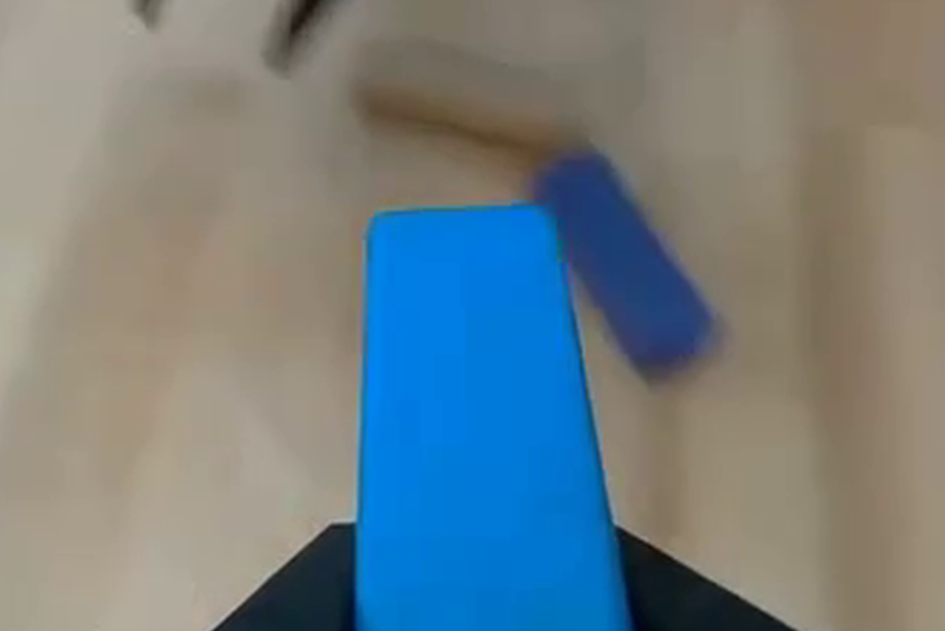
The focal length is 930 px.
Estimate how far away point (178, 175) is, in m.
0.312
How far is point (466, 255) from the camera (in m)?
0.113
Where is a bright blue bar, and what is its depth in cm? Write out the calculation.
Pixel: (481, 515)
Endpoints: (358, 529), (615, 529)
Apparent span = 615 - 358 = 257 px
Actual span ≈ 2.5 cm
Distance = focal length × actual span / apparent span = 930 × 2.5 / 257 = 9.0 cm
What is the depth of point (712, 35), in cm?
33.8
